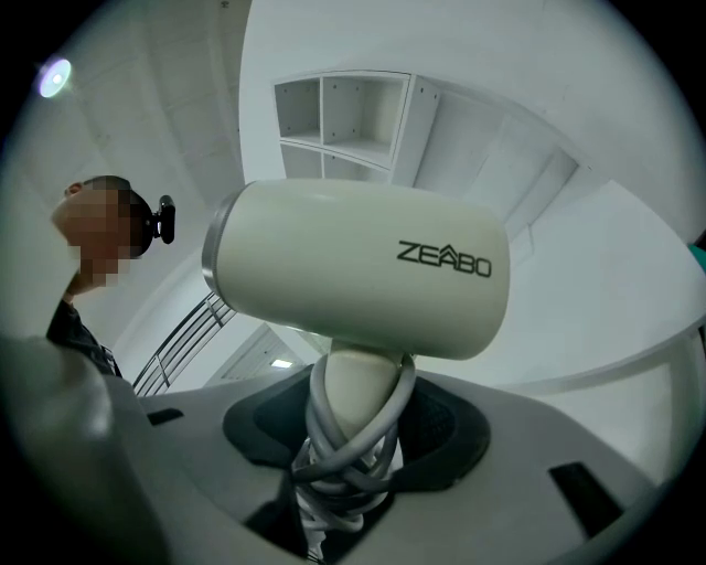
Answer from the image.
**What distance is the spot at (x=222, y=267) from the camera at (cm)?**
Close to 7cm.

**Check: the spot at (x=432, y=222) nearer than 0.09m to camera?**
yes

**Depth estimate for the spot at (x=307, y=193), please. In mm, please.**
Estimated at 70mm.

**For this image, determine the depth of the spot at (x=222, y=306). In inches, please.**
Roughly 99in from the viewpoint.

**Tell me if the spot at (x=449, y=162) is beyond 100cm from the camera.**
no

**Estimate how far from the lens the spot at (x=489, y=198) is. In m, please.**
Estimated at 0.50m.

